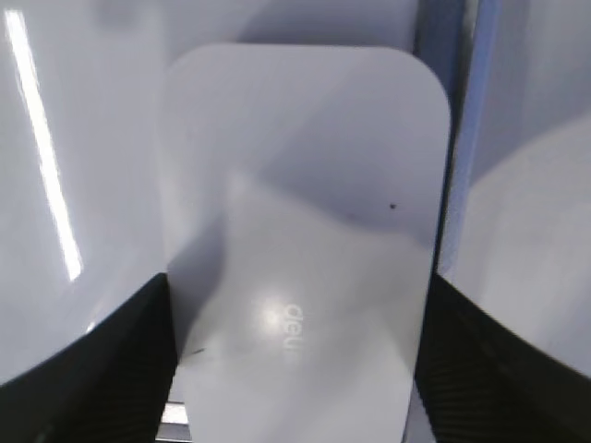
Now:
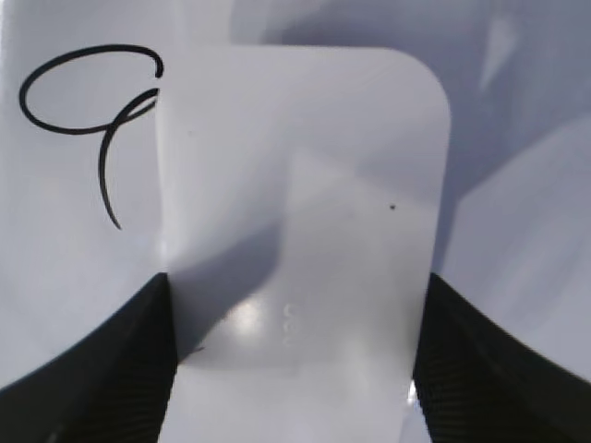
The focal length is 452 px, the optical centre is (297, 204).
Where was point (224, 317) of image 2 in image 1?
moved
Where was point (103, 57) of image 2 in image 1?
out of view
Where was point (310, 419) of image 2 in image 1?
out of view
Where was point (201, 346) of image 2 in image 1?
moved
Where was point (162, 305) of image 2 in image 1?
on the gripper
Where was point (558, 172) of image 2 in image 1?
out of view
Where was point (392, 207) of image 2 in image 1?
moved
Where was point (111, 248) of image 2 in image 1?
out of view
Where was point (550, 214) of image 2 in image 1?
out of view
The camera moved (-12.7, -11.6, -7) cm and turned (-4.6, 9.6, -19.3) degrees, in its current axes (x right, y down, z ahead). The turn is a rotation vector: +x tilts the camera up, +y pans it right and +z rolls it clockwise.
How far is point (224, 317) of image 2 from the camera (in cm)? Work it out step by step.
In image 1: it moved, so can't triangulate
Estimated depth ≈ 11.4 cm
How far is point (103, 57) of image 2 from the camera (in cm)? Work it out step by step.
In image 1: out of view, so can't triangulate
Estimated depth ≈ 14.1 cm
